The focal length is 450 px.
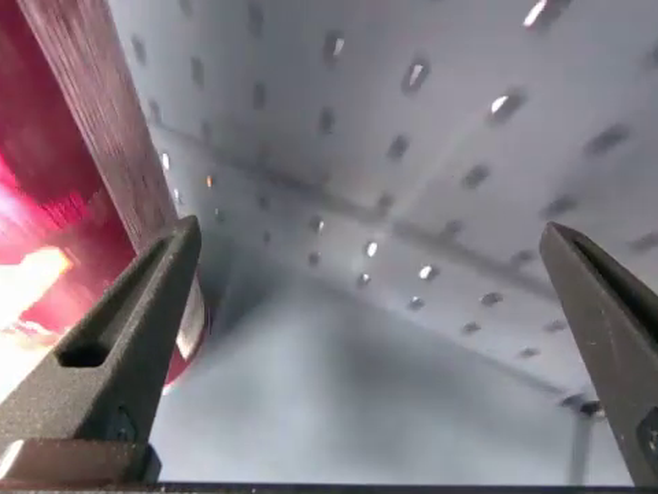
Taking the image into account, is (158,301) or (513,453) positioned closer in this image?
(158,301)

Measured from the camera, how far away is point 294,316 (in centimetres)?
21.3

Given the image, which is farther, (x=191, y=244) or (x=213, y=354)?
(x=213, y=354)

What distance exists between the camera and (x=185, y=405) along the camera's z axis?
0.625ft

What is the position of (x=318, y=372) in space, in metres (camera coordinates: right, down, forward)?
(-0.005, 0.056, 0.200)

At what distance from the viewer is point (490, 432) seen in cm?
18.7

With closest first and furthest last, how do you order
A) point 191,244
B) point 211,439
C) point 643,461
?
point 643,461 < point 191,244 < point 211,439

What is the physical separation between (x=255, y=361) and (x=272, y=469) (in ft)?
0.149

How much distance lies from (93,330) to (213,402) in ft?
0.393

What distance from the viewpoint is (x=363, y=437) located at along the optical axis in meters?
0.186

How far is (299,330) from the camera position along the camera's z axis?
0.690ft

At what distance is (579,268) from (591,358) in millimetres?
20

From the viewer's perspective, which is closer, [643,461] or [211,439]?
[643,461]

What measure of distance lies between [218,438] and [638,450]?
0.494 ft

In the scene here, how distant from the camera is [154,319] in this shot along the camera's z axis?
0.091 metres

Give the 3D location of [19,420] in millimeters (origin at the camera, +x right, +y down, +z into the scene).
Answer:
(-45, 25, 65)

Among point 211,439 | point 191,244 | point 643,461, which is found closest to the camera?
point 643,461

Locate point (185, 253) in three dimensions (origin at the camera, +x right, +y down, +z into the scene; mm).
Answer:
(-35, 1, 110)

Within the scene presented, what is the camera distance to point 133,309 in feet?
0.293

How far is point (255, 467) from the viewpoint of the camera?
0.180 m

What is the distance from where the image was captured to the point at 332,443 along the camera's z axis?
18.4cm

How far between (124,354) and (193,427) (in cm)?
12.2

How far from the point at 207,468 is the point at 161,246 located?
11.3 cm
